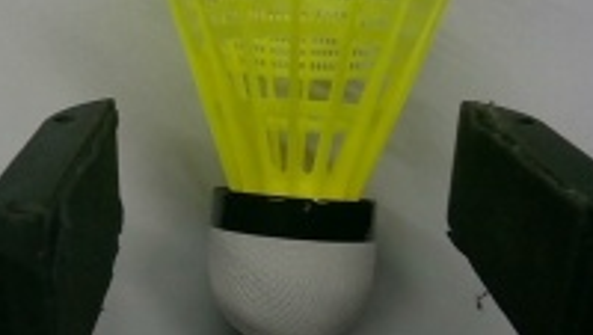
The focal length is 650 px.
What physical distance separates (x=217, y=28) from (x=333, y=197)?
3.0cm

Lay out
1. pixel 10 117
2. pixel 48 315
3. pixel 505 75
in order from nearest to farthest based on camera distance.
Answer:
1. pixel 48 315
2. pixel 10 117
3. pixel 505 75

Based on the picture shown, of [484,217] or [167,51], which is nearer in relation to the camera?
[484,217]

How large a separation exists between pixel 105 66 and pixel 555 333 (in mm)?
91

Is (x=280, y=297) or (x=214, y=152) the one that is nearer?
(x=280, y=297)

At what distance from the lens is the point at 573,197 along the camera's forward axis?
72mm

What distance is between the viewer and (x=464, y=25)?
0.467 feet

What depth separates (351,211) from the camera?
95mm

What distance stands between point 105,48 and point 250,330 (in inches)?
2.47

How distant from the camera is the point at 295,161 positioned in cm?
9.4

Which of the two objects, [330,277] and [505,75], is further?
[505,75]

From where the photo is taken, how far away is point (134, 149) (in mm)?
121

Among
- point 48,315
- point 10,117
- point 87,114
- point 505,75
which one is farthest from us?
point 505,75

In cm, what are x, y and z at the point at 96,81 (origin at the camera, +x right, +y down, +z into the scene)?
(-4.0, -1.7, 12.3)

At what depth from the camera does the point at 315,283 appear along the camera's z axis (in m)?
0.095

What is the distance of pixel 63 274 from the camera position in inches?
2.54

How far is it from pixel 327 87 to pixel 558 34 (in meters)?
0.078

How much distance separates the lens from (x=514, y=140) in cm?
8.5

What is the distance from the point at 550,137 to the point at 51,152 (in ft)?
0.205

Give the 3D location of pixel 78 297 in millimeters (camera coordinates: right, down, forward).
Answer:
(-24, 14, 70)

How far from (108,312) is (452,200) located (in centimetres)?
6.1

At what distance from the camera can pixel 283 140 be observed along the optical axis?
0.309ft

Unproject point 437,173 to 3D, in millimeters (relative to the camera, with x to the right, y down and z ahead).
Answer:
(27, 1, 131)
